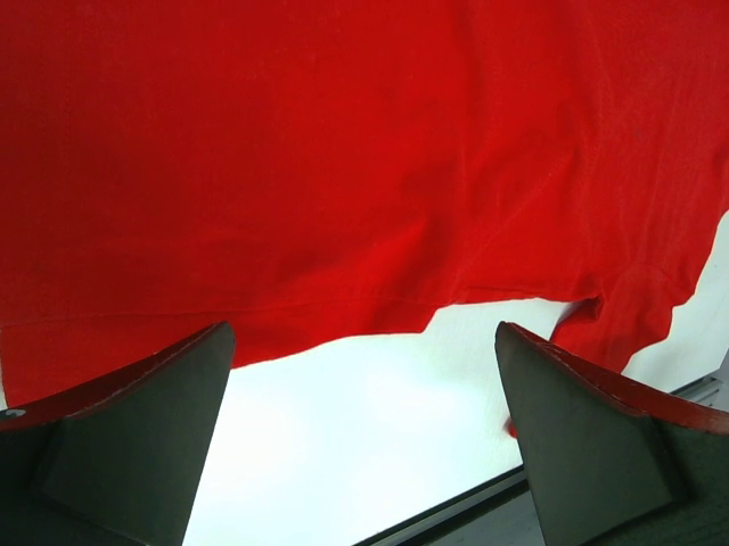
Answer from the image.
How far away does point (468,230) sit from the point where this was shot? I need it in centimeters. 22.9 cm
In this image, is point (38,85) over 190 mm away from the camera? No
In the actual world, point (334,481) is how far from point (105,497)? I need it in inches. 8.2 in
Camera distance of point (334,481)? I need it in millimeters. 268 mm
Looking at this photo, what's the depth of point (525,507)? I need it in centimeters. 44.4 cm
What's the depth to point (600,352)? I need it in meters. 0.407 m
